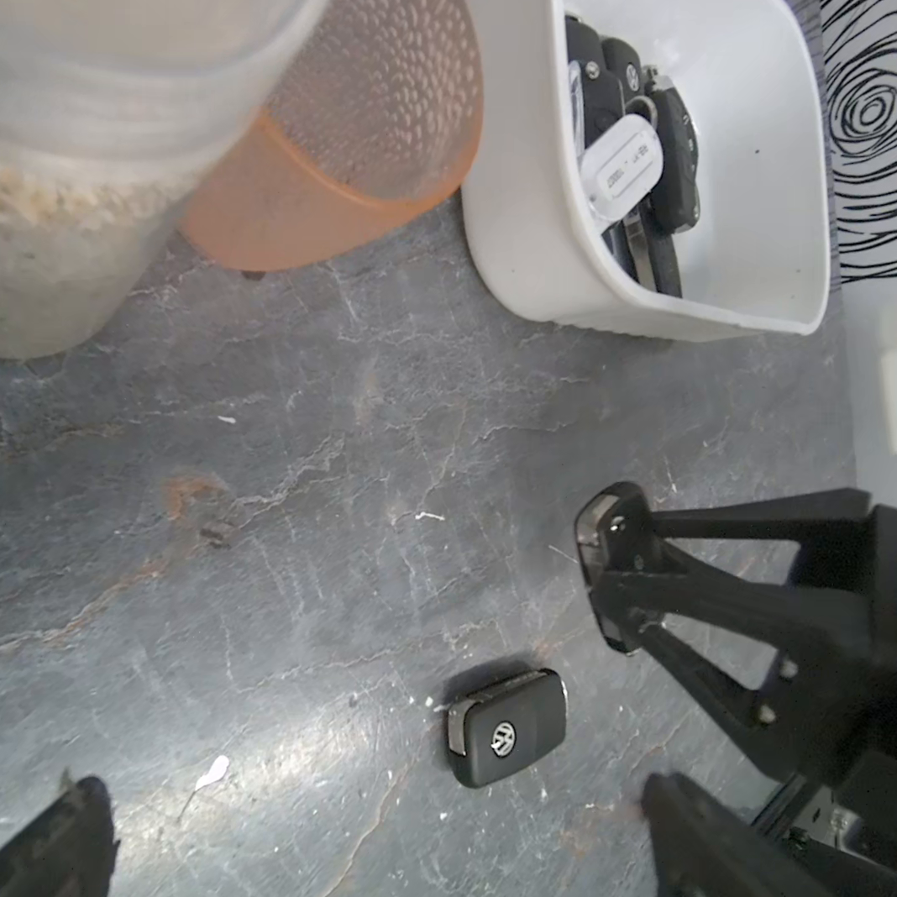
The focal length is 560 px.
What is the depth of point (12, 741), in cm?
14.8
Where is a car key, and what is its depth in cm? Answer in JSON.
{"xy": [504, 725], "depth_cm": 22.9}
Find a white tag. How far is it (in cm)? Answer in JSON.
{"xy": [621, 165], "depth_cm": 23.8}
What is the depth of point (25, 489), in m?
0.151
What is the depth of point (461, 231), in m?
0.247
